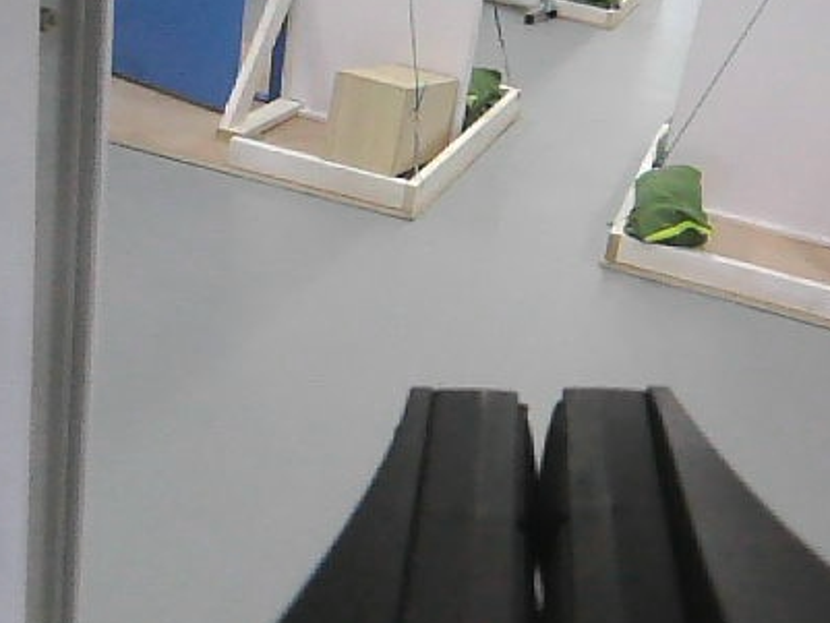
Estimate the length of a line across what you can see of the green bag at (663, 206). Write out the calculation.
True span ~ 18.0 cm
Edge pixels: (634, 206), (702, 206)
Apparent span = 702 - 634 = 68 px
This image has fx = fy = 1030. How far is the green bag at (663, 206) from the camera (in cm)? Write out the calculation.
Depth = focal length * true span / apparent span = 1030 * 18.0 / 68 = 272.6 cm
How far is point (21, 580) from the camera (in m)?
0.347
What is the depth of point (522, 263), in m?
2.554
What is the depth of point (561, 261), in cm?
261.0
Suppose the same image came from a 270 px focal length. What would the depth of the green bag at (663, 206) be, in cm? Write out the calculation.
Depth = focal length * true span / apparent span = 270 * 18.0 / 68 = 71.5 cm
